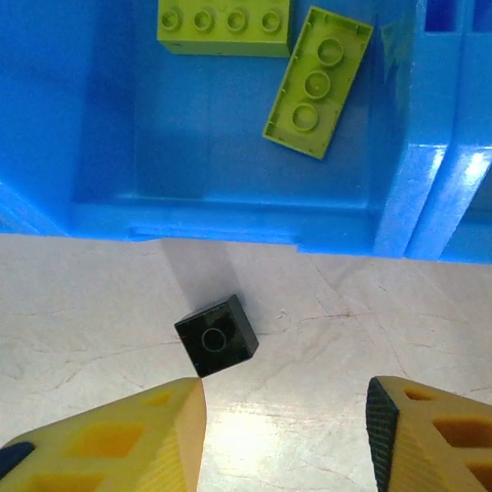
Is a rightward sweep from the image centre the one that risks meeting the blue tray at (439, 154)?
Yes.
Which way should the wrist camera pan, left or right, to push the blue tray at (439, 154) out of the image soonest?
Left.
